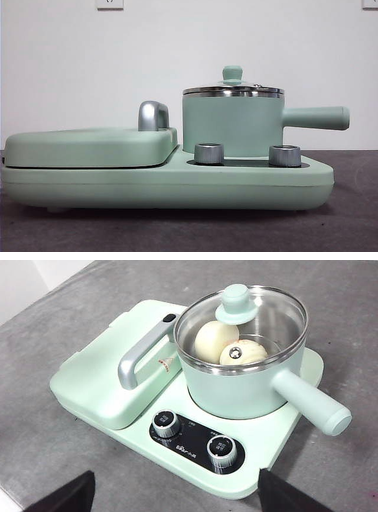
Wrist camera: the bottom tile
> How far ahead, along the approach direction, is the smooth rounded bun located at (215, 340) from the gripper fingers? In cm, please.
~28.1 centimetres.
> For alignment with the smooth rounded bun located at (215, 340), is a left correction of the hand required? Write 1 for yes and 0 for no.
0
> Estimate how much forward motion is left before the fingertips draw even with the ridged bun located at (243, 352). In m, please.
~0.247 metres.
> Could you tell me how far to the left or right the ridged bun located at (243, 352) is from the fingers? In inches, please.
3.2 inches to the right.
